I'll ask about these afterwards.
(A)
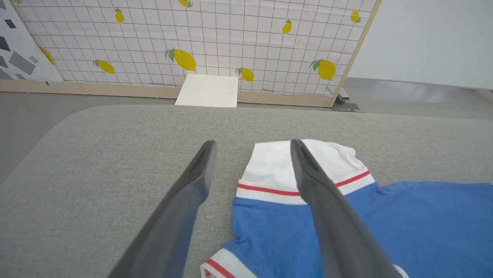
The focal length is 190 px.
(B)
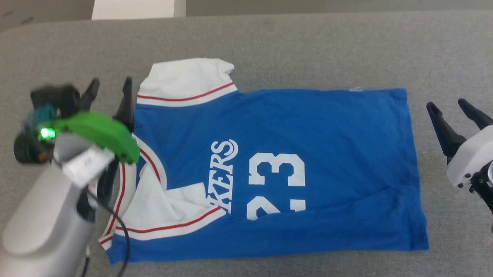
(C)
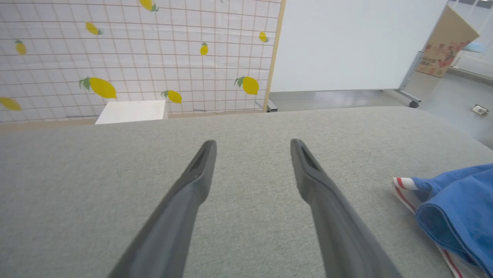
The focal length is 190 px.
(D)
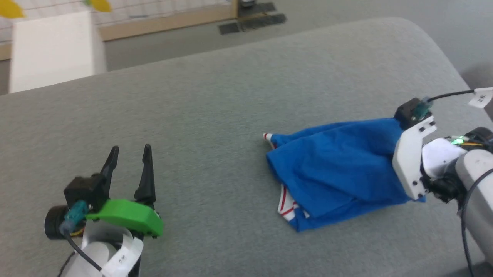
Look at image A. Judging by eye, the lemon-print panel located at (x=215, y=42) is 71.7cm from the camera.
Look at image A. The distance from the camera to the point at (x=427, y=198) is 22.4cm.
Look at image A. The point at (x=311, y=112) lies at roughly 36.7cm from the camera.
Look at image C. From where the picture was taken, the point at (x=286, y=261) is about 16.6cm away.
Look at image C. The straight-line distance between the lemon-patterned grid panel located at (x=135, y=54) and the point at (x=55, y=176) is 60.1cm.
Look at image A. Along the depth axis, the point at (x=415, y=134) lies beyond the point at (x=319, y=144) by 7.3cm.
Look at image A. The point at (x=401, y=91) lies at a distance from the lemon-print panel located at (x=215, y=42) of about 113.1cm.
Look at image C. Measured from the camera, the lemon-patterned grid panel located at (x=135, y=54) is 67.7cm away.
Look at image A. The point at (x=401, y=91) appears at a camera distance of 110.5cm.
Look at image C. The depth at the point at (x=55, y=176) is 21.3cm.
